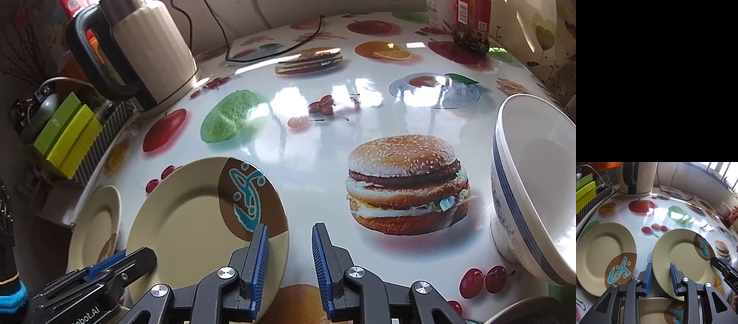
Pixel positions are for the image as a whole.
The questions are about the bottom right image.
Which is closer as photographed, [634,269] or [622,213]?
[634,269]

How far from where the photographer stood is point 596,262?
107 mm

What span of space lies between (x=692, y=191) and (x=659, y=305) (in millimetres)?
605

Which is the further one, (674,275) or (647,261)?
(647,261)

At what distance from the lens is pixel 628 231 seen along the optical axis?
0.136m

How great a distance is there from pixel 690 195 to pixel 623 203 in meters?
0.396

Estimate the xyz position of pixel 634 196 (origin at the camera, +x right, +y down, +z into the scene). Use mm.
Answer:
(-86, -174, 236)

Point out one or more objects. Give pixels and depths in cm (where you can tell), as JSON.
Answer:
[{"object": "kettle", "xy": [637, 178]}, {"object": "worktop", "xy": [642, 241], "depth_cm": 15.3}]

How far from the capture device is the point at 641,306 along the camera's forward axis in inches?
3.25

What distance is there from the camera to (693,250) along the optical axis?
14.9cm

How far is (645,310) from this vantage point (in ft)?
0.270

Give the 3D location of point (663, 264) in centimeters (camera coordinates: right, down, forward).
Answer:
(1.1, 3.5, 11.9)

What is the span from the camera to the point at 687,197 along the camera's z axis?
13.08 inches

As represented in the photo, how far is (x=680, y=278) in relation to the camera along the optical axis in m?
0.077

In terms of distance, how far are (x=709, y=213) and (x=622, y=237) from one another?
0.380 metres

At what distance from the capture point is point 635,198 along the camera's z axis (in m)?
0.237

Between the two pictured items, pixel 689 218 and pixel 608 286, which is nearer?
pixel 608 286

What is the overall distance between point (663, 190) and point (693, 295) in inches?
15.83
